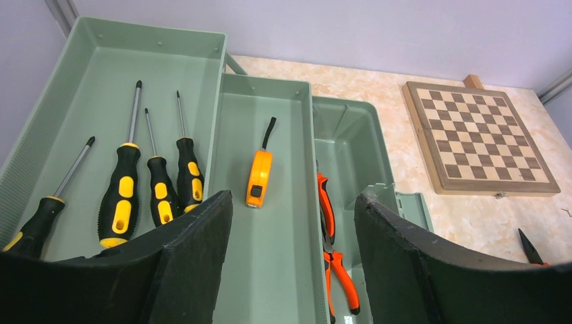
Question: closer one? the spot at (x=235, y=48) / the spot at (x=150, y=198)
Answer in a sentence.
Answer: I'd say the spot at (x=150, y=198).

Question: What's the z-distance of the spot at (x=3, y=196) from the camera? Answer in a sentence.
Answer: That's 233 mm.

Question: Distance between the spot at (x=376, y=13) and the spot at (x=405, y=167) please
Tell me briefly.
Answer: About 327 mm apart.

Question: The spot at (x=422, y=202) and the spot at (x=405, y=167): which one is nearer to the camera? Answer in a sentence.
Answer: The spot at (x=422, y=202) sits closer.

